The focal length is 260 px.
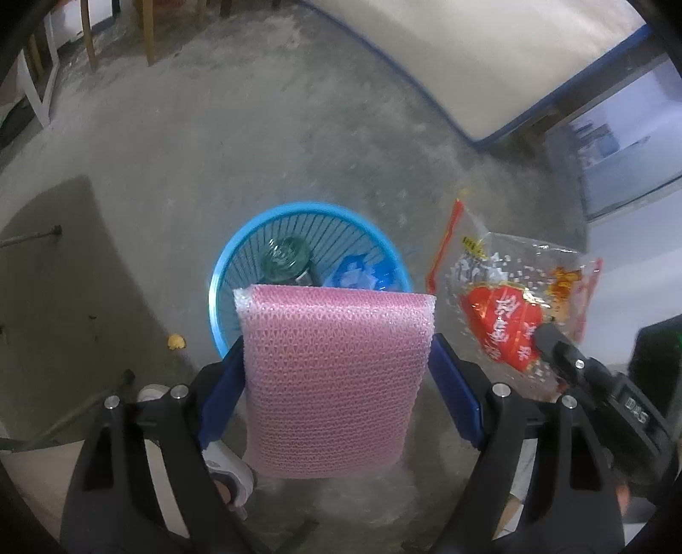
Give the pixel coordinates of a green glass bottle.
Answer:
[284, 260]

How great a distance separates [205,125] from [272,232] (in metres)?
0.43

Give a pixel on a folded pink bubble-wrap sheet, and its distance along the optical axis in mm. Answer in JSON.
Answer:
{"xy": [334, 374], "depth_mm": 103}

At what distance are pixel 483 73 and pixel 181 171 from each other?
0.99m

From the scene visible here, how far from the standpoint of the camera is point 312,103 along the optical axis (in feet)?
2.05

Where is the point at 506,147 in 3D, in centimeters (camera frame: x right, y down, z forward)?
(82.6, -62.0, 100.2)

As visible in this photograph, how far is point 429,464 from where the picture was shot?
0.50 metres

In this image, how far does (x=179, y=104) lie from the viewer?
48.8cm

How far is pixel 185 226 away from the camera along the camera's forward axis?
17.61 inches

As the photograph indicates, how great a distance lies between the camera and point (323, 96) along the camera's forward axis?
2.124ft

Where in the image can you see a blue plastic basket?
[238, 260]

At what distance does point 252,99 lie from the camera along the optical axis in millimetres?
564

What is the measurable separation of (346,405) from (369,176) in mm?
605

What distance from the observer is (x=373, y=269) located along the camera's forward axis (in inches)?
13.66

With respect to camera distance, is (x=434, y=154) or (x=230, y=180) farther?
(x=434, y=154)

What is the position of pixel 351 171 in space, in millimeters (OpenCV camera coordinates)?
(25, -247, 609)

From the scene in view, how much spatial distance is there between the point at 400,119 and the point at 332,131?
279mm

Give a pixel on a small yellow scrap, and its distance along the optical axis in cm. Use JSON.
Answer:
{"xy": [176, 341], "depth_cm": 39.7}

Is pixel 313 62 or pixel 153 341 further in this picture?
pixel 313 62

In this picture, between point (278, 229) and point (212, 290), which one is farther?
point (278, 229)

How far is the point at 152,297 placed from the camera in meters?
0.40
